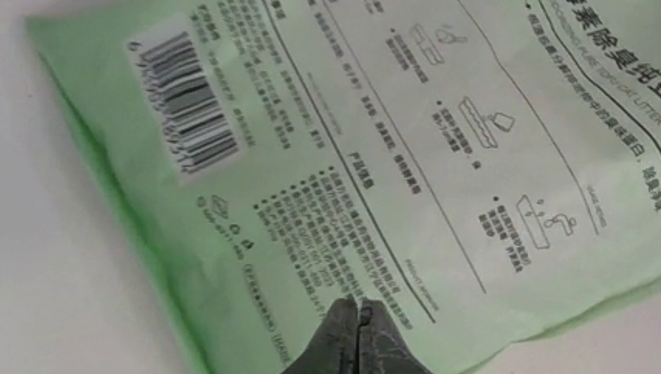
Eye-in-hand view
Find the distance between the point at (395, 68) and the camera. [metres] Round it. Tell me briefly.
Measured from the camera, the point at (395, 68) is 0.27 m away.

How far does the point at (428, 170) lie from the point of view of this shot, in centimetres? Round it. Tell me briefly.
The distance between the lens and the point at (428, 170) is 25 cm.

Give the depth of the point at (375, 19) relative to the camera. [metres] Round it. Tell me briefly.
The camera sees the point at (375, 19) at a depth of 0.28 m.

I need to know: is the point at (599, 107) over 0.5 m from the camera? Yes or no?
No.

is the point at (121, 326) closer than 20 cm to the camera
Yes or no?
No.

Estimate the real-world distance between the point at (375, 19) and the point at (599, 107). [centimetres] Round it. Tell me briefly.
The point at (375, 19) and the point at (599, 107) sit about 10 cm from each other.

